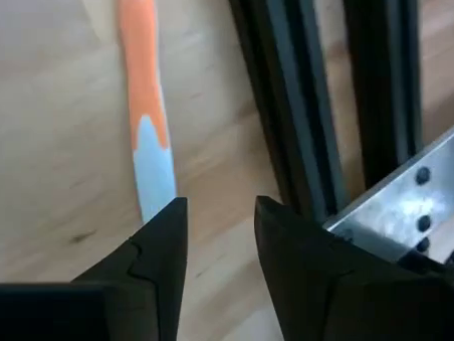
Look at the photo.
- Asked which side of the black frame rail at [279, 91] the orange-and-white toothbrush at [144, 100] is on, which answer would be a lie, right or left?
A: left B: right
- B
- Which direction, left or right as seen in the image, should the black frame rail at [279, 91] be nudged to get it closer to the orange-and-white toothbrush at [144, 100]?
A: right B: left
- B
